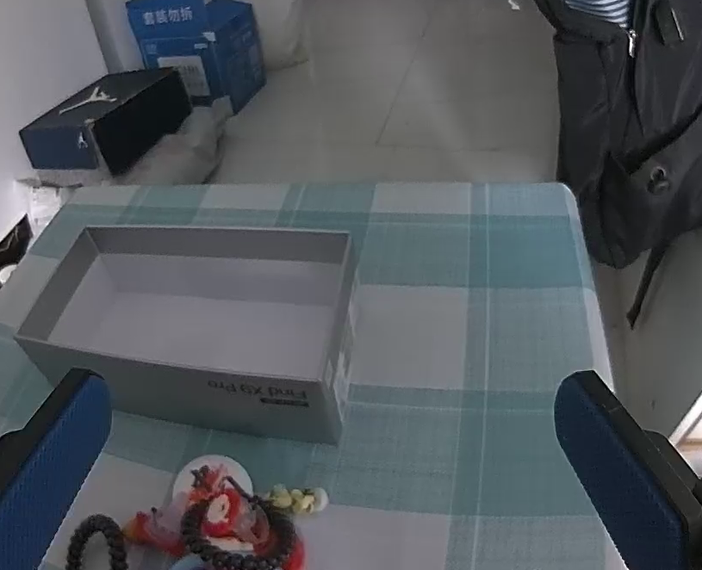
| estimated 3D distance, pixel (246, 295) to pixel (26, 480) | 10.6 inches |
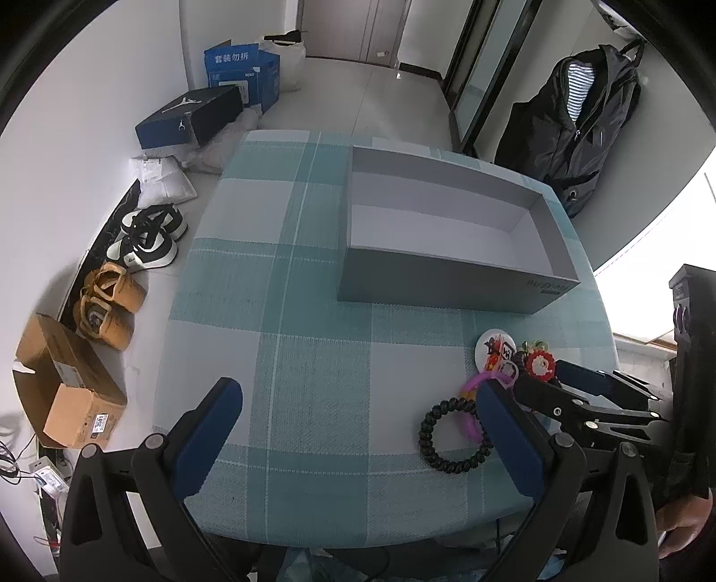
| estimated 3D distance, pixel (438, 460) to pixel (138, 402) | 26.3 inches |
